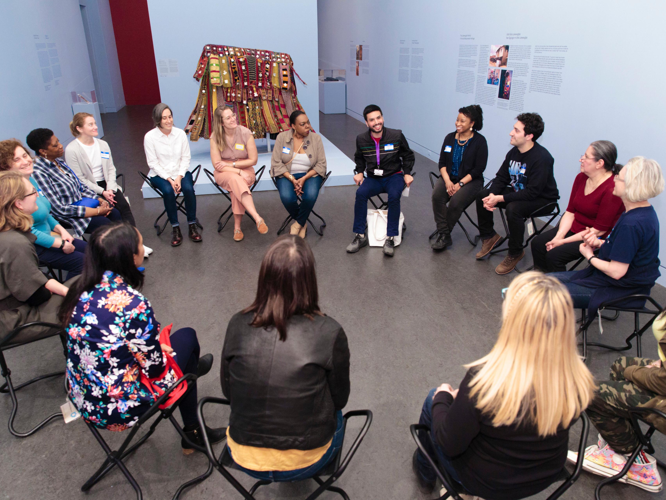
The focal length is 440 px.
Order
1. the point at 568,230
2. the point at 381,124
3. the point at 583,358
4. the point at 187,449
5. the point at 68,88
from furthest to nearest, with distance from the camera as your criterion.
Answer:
the point at 68,88, the point at 381,124, the point at 568,230, the point at 583,358, the point at 187,449

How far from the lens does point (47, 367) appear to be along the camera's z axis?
283 cm

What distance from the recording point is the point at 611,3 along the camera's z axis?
408 centimetres

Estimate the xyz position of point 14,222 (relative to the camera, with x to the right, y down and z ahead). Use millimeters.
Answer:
(-1645, -141, 2304)

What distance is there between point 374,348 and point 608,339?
168 cm

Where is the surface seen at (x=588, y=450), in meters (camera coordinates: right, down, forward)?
(1.23, 0.96, 2.10)

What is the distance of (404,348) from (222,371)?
5.30ft

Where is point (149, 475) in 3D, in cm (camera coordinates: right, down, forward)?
(-88, 108, 213)

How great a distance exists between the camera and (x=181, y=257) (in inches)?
167

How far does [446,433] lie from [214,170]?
420 cm

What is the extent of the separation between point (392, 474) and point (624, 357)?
1254mm

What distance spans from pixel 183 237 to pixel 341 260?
68.7 inches

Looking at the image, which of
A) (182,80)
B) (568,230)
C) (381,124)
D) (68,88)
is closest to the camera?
(568,230)

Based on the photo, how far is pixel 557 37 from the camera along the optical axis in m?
4.70

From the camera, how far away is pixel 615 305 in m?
2.63

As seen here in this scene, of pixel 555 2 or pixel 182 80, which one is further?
pixel 182 80

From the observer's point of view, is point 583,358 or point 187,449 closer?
point 187,449

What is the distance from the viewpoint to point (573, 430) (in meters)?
2.36

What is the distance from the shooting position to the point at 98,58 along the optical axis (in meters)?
11.8

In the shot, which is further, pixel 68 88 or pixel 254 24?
pixel 68 88

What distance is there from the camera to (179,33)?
6674 mm

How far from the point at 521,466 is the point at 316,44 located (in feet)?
23.4

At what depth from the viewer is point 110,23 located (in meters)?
12.5
